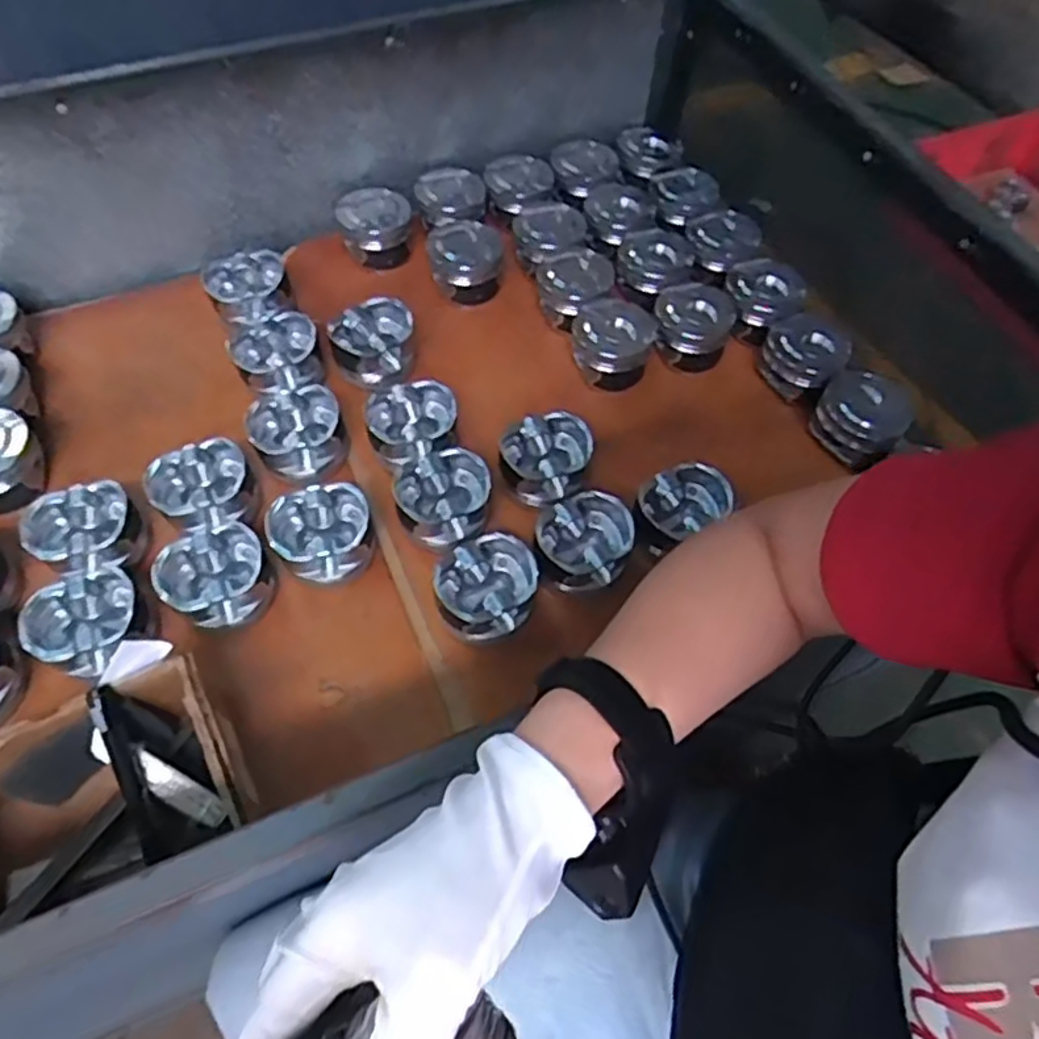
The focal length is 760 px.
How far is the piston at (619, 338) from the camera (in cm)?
79.7
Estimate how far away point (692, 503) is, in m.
0.671
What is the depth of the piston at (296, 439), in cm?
72.0
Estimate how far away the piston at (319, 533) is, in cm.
66.0
